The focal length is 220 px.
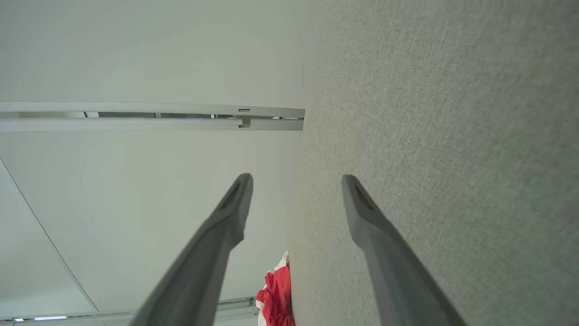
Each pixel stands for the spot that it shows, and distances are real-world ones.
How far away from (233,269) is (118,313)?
0.605 metres

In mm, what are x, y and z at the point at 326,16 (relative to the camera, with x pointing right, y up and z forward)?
(50, 194, 295)

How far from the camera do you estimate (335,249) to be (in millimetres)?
262

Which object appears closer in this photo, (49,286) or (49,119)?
(49,119)

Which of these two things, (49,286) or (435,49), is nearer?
(435,49)

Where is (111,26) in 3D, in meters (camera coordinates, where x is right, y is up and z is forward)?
(-0.459, 0.351, 0.552)

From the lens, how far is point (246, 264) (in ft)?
3.531

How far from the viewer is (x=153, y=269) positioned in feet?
3.100

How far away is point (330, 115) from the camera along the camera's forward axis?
270 millimetres

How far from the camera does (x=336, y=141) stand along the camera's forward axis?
0.251m

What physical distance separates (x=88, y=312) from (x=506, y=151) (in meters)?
1.483

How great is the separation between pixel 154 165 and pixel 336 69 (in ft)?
2.329

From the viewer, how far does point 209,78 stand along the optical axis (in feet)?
2.142

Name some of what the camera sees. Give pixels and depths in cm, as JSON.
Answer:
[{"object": "garment", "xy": [277, 296], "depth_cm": 59.3}]

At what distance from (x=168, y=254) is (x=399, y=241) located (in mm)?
1070

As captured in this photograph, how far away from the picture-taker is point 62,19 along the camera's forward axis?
0.525m

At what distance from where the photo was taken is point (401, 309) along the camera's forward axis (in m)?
0.056

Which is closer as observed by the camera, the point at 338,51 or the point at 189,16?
the point at 338,51
